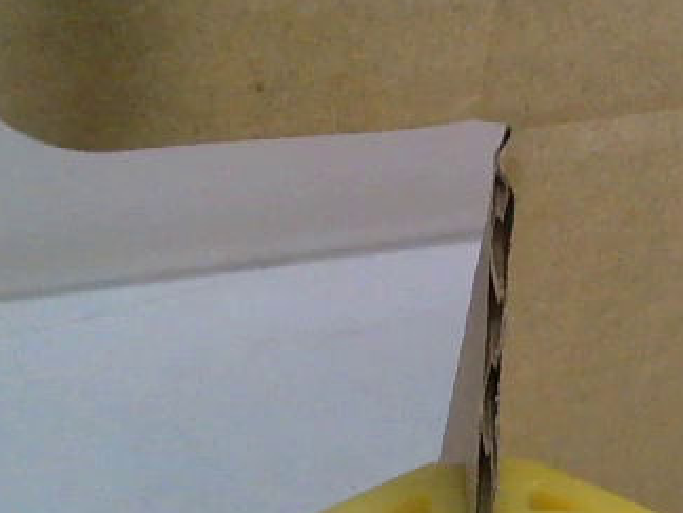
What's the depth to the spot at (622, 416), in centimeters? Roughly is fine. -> That's 13 centimeters.
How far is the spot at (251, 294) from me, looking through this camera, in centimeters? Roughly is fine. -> 46 centimeters, roughly.
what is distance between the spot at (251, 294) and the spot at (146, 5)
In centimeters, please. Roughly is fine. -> approx 41 centimeters
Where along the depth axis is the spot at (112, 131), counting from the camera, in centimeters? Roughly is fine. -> Roughly 7 centimeters.
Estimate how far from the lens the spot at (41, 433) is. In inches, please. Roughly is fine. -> 15 inches or so.
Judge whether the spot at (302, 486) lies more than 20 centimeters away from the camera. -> Yes.
